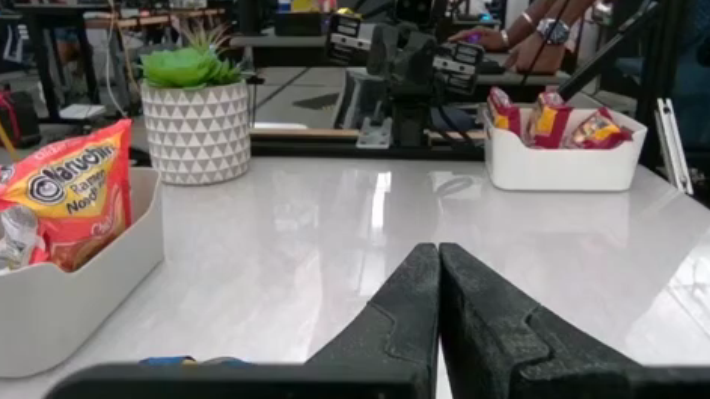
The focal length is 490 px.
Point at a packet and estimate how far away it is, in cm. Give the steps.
Pixel: (61, 191)
Endpoints: (49, 145), (87, 259)
Span in pixels = √((87 − 49)² + (259 − 145)²) = 120 px
Real span ≈ 8.9 cm
Depth = focal length × real span ÷ span in pixels = 490 × 8.9 ÷ 120 = 36.3 cm
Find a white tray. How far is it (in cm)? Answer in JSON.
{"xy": [36, 307], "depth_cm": 30.4}
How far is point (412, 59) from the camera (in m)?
0.549
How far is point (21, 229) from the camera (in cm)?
33.1
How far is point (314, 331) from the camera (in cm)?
36.8
